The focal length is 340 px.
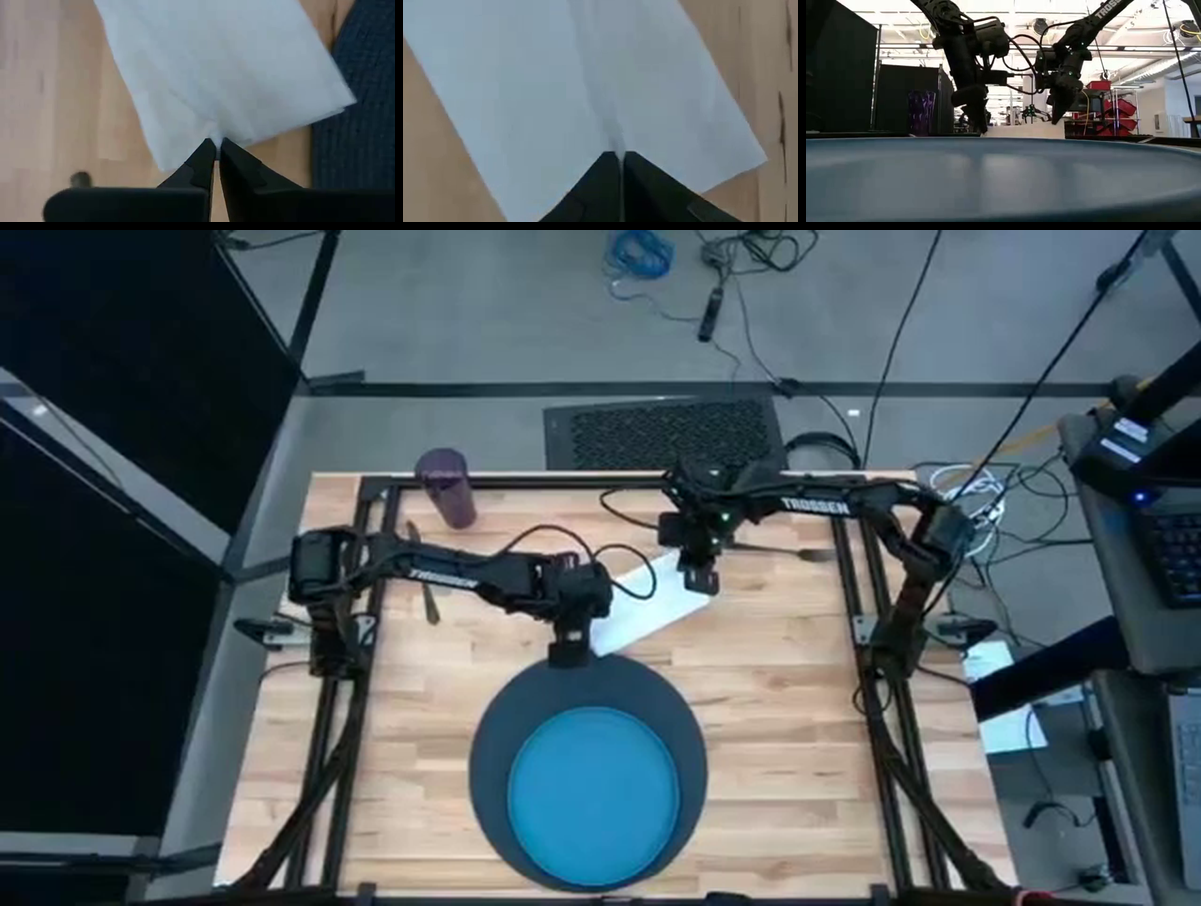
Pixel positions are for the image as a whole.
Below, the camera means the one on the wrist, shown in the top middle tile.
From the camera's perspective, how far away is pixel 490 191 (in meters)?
0.168

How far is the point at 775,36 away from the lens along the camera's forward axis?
0.154 metres

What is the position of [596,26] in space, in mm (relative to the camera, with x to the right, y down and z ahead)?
(-2, -40, 161)

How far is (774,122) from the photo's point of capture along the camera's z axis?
156mm

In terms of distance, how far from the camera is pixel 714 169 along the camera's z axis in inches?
6.24

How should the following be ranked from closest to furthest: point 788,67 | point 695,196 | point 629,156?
point 695,196, point 629,156, point 788,67

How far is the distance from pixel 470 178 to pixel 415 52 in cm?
7.0

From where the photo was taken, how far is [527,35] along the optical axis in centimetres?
16.3

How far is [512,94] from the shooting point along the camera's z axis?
0.165 metres

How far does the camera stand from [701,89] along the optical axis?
15.8cm

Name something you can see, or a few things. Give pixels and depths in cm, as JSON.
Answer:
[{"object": "napkin", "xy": [551, 49], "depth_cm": 16.3}]

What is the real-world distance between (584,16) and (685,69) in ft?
0.174

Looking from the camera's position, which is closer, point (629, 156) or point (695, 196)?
point (695, 196)

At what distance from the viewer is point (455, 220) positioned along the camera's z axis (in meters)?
0.171

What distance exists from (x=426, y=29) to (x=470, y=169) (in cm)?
7.4

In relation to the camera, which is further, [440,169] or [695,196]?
[440,169]

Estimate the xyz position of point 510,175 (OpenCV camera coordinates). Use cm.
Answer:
(-4.4, 3.2, 16.7)

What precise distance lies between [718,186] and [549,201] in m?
0.079
